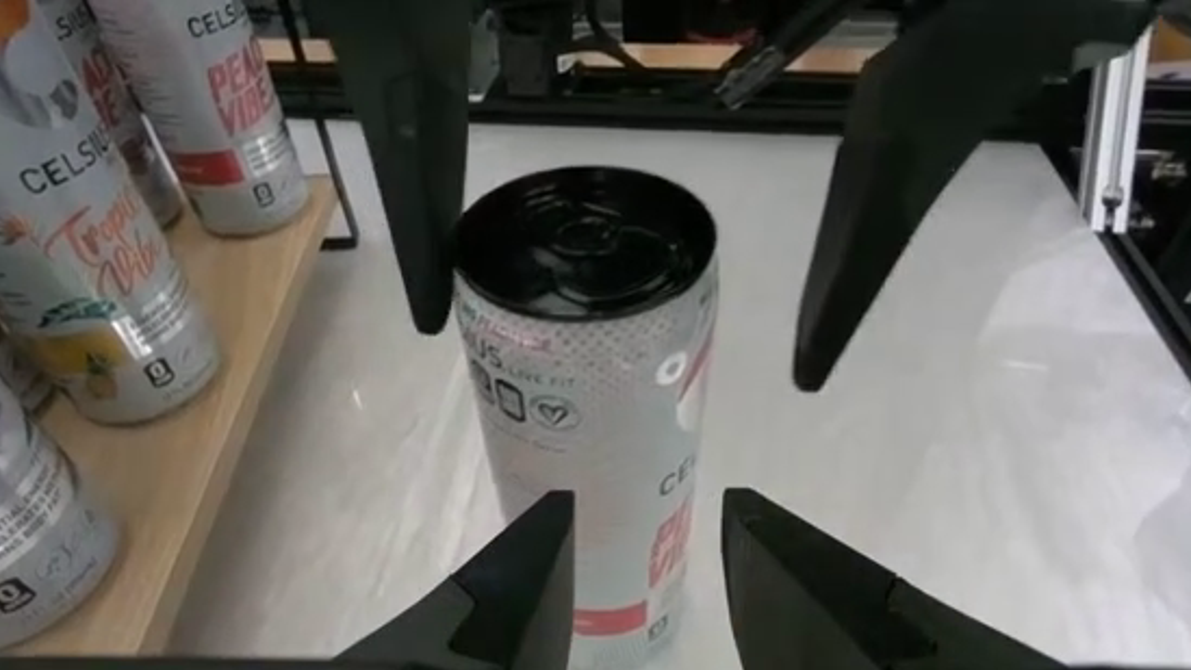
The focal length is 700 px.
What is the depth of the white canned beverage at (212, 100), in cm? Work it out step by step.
True size ≈ 5.4 cm
Edge pixels: (152, 125), (269, 78)
Size in pixels = √((269 − 152)² + (125 − 78)²) = 126 px
Depth = focal length × true size ÷ size in pixels = 700 × 5.4 ÷ 126 = 30.0 cm
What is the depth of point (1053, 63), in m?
0.111
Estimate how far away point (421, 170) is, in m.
0.129
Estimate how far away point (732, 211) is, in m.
0.434
